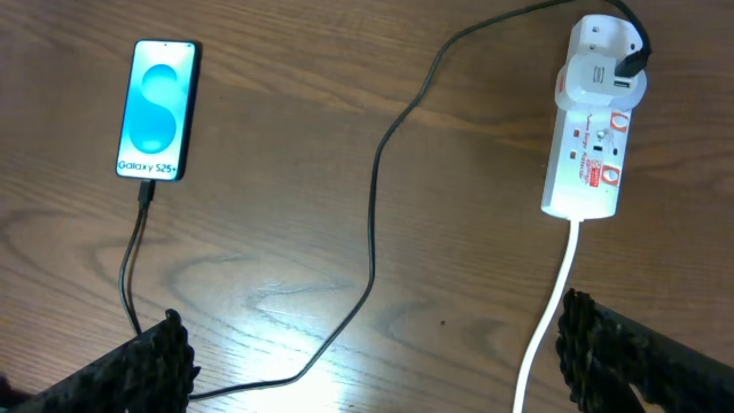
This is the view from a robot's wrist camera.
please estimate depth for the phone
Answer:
0.409 m, roughly.
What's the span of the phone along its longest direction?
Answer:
Probably 0.156 m.
